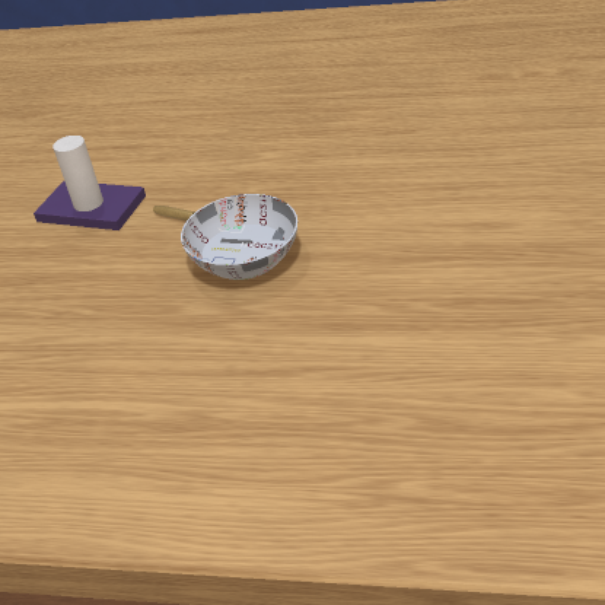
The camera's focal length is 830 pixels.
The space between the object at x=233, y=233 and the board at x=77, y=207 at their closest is 65 millimeters.
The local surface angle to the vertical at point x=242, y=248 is 90°.
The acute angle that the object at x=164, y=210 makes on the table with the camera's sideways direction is 26°.
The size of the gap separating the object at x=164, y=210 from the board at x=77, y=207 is 17 millimeters.
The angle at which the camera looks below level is 41°.
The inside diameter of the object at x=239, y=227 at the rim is 72 millimeters.
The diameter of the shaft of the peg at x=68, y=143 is 21 millimeters.
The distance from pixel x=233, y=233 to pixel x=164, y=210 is 62 millimeters.
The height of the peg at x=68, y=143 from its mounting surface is 50 millimeters.
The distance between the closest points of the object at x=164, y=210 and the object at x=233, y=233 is 15 millimeters.
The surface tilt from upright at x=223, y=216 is 30°.
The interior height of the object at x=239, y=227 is 18 millimeters.
